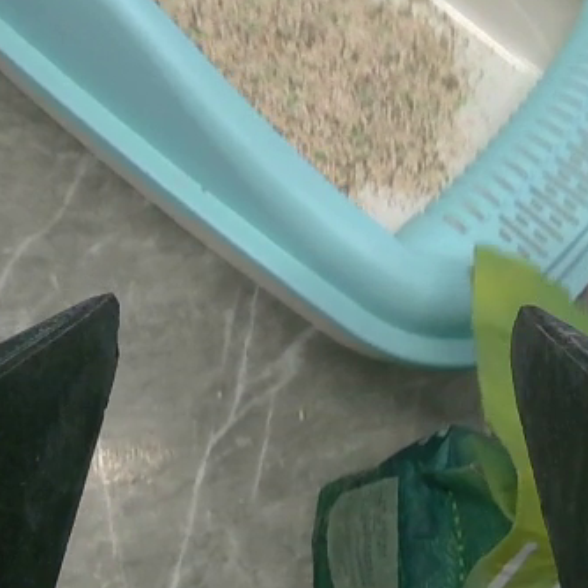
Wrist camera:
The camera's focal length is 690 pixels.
Query: To centre the green pouch at <432, 546> in the photo, should the green pouch at <432, 546> be slid right or left, as seen from the camera?
[A] left [B] right
Result: [A] left
Query: If you cut the photo in half but wanted to keep the green pouch at <432, 546>, which half would you keep, right or left?
[A] right [B] left
Result: [A] right
